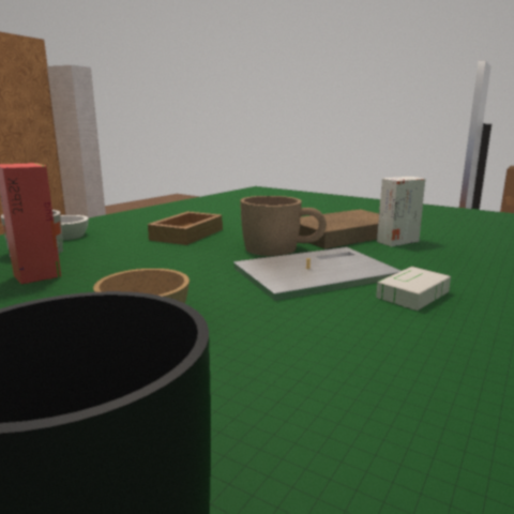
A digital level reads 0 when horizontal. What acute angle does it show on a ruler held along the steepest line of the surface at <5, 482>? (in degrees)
90

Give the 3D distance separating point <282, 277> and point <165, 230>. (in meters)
0.228

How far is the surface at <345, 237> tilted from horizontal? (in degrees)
90

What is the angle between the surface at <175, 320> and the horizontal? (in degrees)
90

